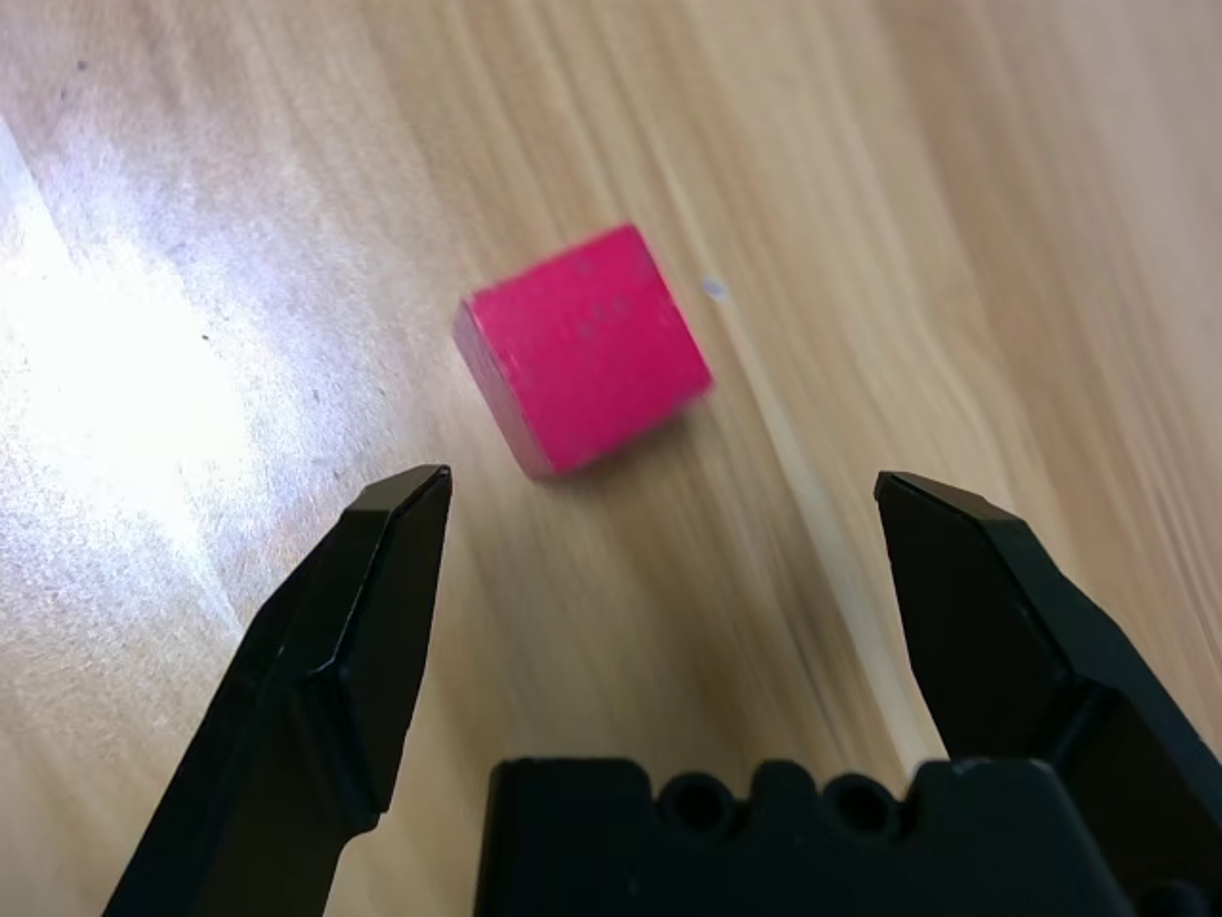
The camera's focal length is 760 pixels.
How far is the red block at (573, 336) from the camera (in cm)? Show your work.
True size ≈ 3.8 cm
Opposite edges: (538, 266), (626, 442)
Size in the image = √((626 − 538)² + (442 − 266)²) = 197 px
Distance = focal length × true size ÷ size in the image = 760 × 3.8 ÷ 197 = 14.7 cm
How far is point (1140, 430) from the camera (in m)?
0.222
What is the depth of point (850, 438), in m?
0.202
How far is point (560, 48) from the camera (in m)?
0.195
